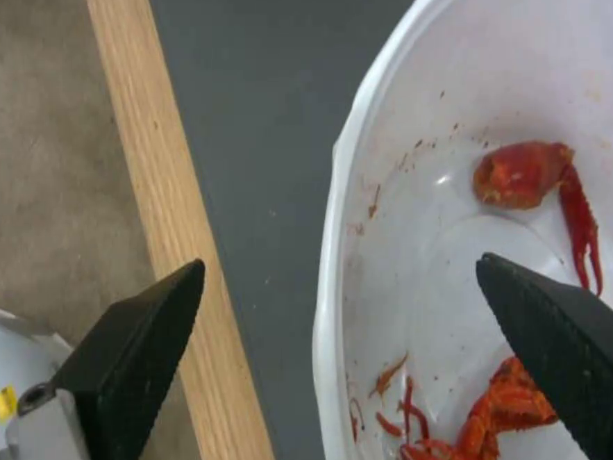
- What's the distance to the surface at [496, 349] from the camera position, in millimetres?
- Close to 183 millimetres.
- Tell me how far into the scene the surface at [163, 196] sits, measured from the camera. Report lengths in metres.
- Depth: 0.188 metres.
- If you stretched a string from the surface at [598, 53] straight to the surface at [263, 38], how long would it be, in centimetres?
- Looks like 17.5 centimetres.
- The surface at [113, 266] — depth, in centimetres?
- Depth: 92.6 centimetres.
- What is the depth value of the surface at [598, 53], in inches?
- Roughly 6.2 inches from the viewpoint.
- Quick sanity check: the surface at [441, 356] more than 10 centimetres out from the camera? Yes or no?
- Yes
